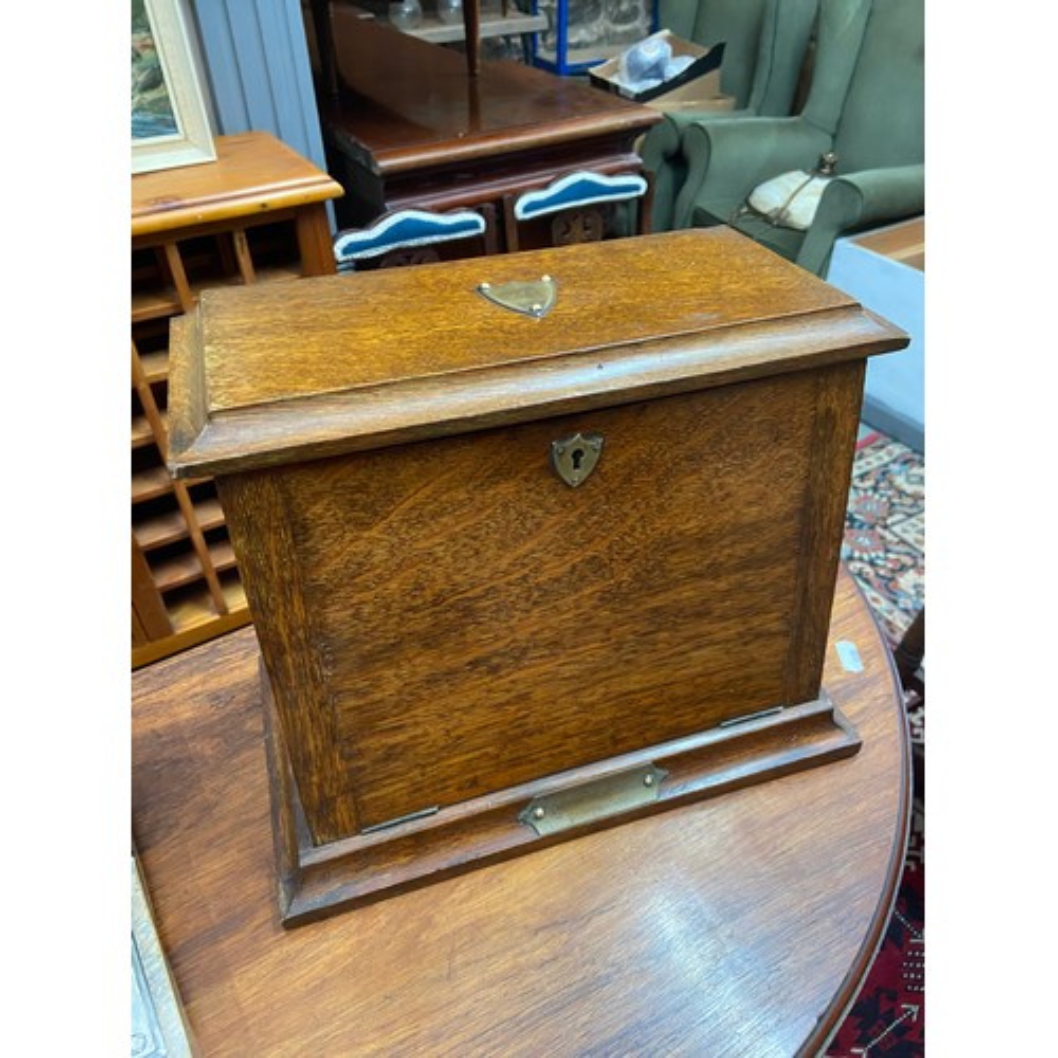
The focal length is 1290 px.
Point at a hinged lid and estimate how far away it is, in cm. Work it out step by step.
Location: (494, 350)
Edges: (170, 388), (900, 331)
Span in the image = √((900 − 170)² + (388 − 331)²) = 732 px
Real span ≈ 40.1 cm
Distance = focal length × real span / span in the image = 1290 × 40.1 / 732 = 70.7 cm
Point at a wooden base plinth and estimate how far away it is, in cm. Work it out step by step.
Location: (536, 807)
Edges: (278, 866), (858, 735)
Span in the image = √((858 − 278)² + (866 − 735)²) = 595 px
Real span ≈ 37.5 cm
Distance = focal length × real span / span in the image = 1290 × 37.5 / 595 = 81.3 cm
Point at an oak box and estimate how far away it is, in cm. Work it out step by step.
Location: (525, 540)
Edges: (265, 705), (868, 312)
Span in the image = √((868 − 265)² + (705 − 312)²) = 720 px
Real span ≈ 41.1 cm
Distance = focal length × real span / span in the image = 1290 × 41.1 / 720 = 73.6 cm
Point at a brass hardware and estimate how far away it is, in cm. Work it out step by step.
Location: (593, 800)
Edges: (519, 822), (667, 773)
Span in the image = √((667 − 519)² + (822 − 773)²) = 156 px
Real span ≈ 10.0 cm
Distance = focal length × real span / span in the image = 1290 × 10.0 / 156 = 82.7 cm
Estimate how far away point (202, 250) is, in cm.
111.8
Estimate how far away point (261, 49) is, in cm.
114.8
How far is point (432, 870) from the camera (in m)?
0.79
